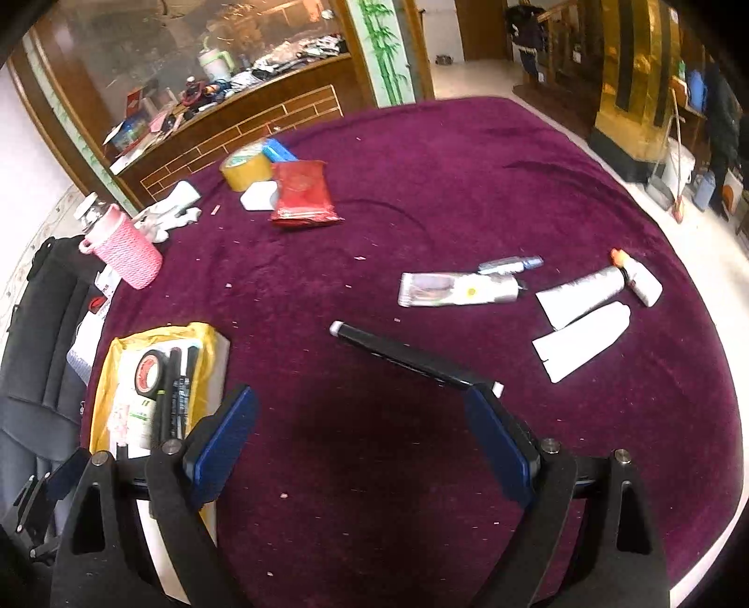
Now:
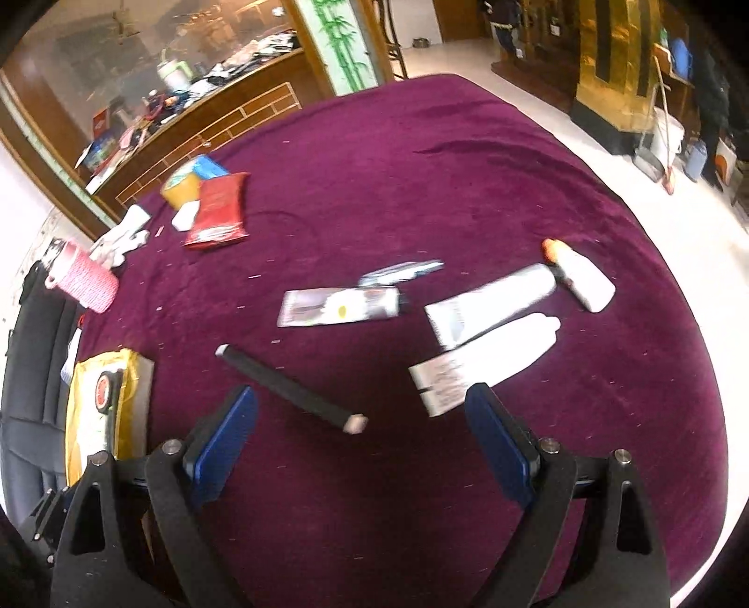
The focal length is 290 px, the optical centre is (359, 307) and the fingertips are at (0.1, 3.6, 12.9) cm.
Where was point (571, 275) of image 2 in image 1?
[633, 277]
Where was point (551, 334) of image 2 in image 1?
[626, 318]
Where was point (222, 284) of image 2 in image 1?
[318, 263]
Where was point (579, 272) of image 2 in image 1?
[639, 275]
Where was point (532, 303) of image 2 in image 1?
[610, 296]
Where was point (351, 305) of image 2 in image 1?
[480, 287]
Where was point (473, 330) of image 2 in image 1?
[574, 314]
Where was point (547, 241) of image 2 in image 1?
[613, 251]
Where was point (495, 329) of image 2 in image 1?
[590, 313]
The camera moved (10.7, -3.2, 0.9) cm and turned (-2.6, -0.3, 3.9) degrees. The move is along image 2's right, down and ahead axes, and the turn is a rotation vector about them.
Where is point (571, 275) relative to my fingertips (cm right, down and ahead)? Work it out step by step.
In image 1: (633, 277)
Lens distortion: too large to triangulate
Depth by eye ≈ 17.4 cm
Right of the camera ≈ 15.9 cm
Down from the camera ≈ -2.4 cm
From the fingertips = (right, down, depth) − fingertips = (15.9, -2.4, 17.4) − (0.1, 3.6, 12.9) = (15.8, -6.0, 4.5) cm
Between the fingers? no
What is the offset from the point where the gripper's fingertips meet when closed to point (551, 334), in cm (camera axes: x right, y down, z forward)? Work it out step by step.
In image 1: (626, 318)
Lens distortion: too large to triangulate
Depth by eye ≈ 16.1 cm
Right of the camera ≈ 12.8 cm
Down from the camera ≈ 1.8 cm
From the fingertips = (right, down, depth) − fingertips = (12.8, 1.8, 16.1) − (0.1, 3.6, 12.9) = (12.7, -1.8, 3.2) cm
Between the fingers? no
